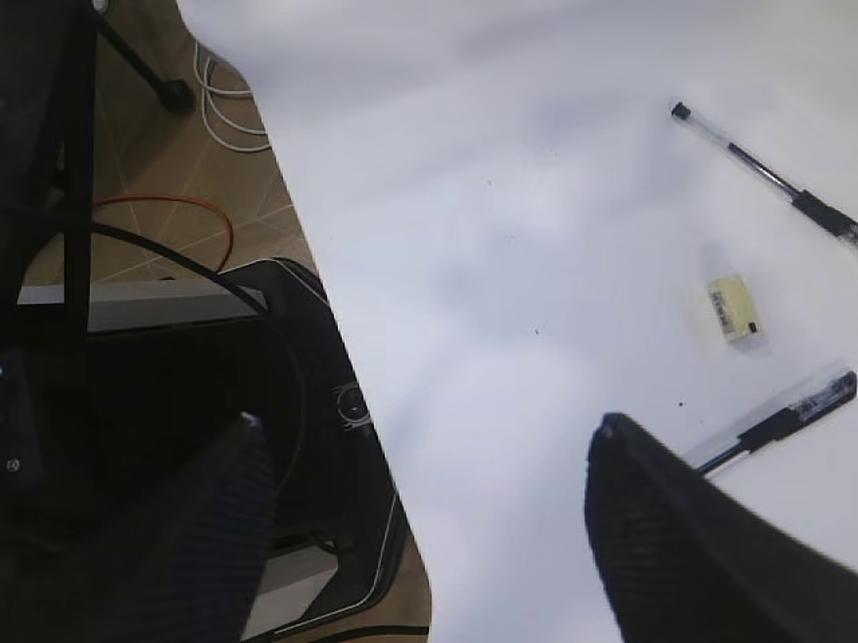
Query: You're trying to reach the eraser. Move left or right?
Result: Right
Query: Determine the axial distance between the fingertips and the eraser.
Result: ~0.201 m
